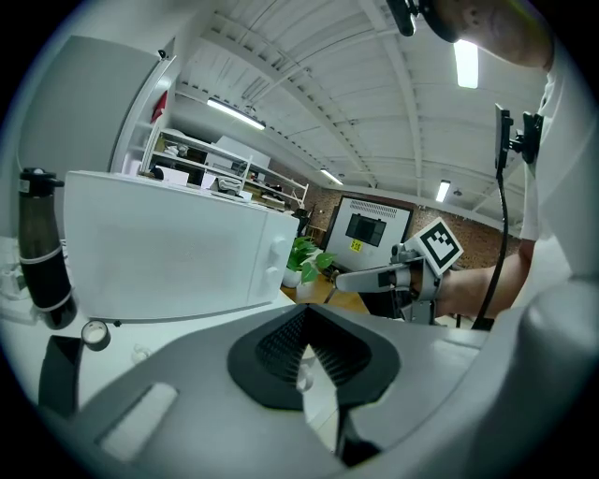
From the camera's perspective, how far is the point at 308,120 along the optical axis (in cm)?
233.1

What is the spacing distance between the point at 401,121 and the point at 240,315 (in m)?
2.873

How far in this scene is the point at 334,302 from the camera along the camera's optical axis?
53.5 centimetres

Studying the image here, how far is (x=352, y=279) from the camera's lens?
7.67 inches

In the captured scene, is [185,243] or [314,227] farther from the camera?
[314,227]

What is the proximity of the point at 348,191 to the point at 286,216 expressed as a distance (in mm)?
4848

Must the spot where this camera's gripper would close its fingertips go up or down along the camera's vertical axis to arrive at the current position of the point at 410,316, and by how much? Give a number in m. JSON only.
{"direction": "down", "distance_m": 0.061}

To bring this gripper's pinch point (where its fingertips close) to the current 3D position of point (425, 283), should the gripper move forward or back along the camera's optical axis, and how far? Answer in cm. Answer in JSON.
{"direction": "forward", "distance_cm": 3.3}

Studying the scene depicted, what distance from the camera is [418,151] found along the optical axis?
178.5cm

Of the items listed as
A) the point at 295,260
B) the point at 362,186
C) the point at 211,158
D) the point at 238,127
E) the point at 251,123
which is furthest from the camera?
the point at 362,186

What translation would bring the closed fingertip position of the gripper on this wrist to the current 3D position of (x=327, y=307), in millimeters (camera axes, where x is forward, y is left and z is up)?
(-8, -11, 0)

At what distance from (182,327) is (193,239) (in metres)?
0.183

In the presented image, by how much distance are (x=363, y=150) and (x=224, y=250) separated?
11.893 feet

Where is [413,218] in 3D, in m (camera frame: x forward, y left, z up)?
(0.596, -0.552, 0.098)

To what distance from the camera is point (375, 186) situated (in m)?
4.364

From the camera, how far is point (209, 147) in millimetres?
2188

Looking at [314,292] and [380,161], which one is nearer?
[314,292]

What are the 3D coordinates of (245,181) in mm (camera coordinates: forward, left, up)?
(2854, 1233, 1231)

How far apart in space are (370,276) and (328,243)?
2.284 feet

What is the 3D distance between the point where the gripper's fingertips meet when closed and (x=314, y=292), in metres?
0.497

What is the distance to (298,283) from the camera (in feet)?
1.822

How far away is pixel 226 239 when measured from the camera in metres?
0.238

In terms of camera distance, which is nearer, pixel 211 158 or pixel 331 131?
pixel 331 131

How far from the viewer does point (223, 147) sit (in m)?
3.109

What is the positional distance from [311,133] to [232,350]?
3665mm

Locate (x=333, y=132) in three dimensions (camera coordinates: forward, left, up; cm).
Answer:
(232.7, -60.8, 204.6)

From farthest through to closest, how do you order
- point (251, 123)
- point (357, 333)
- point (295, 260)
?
point (251, 123) → point (295, 260) → point (357, 333)
